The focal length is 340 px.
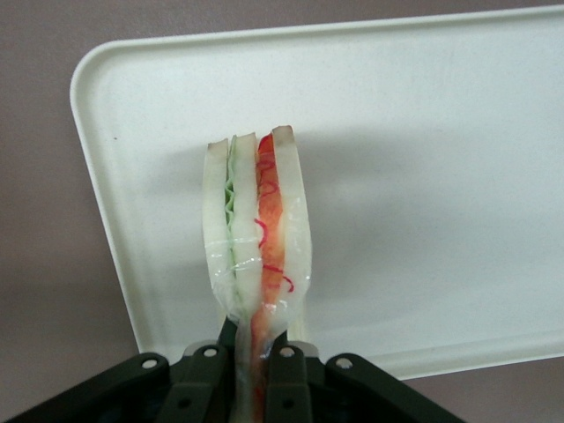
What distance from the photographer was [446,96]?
8.84 inches

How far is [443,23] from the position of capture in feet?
0.680

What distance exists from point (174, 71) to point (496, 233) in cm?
25.7

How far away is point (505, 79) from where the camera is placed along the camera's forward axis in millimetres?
225

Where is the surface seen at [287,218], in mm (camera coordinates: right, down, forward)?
(1, 1, 145)

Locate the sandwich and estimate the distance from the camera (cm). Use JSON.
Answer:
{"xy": [256, 234], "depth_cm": 14.3}

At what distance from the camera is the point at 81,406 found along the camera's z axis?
0.090 metres

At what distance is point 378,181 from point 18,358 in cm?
29.9

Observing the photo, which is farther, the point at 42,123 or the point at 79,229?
the point at 79,229

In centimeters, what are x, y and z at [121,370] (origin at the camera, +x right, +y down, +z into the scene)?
(-5.1, 4.8, 10.6)

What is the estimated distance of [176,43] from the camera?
196mm

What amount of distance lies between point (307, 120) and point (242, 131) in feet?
0.140

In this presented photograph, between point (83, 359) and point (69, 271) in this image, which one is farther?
point (83, 359)

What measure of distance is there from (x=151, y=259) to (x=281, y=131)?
0.444ft

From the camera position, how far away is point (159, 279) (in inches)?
9.70

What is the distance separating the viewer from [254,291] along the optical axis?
13.1 centimetres

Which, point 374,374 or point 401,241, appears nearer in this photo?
point 374,374

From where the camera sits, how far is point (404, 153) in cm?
23.4
